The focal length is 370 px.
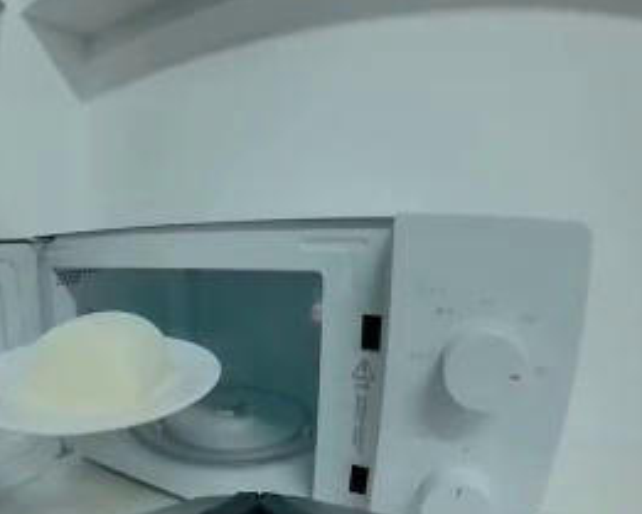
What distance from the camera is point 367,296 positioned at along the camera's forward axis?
8.57 inches

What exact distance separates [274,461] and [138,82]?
0.678 meters

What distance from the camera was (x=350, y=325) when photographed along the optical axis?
221mm

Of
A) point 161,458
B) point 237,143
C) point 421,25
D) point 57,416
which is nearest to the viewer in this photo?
point 57,416

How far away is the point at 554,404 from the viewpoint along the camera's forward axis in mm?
157

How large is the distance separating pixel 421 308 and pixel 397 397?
48 millimetres

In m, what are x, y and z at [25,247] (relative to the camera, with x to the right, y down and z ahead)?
(-0.271, -0.017, 0.283)

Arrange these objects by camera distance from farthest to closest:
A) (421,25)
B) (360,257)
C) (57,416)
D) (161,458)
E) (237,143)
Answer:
1. (237,143)
2. (421,25)
3. (161,458)
4. (360,257)
5. (57,416)

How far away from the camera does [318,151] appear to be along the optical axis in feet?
1.739

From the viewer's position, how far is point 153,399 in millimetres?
170

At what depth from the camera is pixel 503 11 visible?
452mm

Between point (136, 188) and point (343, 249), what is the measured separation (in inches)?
21.61

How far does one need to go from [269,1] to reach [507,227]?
57.1 centimetres

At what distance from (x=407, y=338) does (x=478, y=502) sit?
0.310 feet

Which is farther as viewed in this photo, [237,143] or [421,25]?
[237,143]

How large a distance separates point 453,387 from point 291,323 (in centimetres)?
34.8

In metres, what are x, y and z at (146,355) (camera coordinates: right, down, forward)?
(-0.094, 0.052, 0.181)

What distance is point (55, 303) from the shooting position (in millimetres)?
305

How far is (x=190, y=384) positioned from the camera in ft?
0.616

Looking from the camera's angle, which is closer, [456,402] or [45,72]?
[456,402]

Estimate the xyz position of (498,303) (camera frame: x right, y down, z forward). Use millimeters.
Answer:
(83, 20, 167)

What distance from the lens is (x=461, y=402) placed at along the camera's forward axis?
0.524 feet

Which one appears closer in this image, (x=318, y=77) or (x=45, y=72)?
(x=318, y=77)
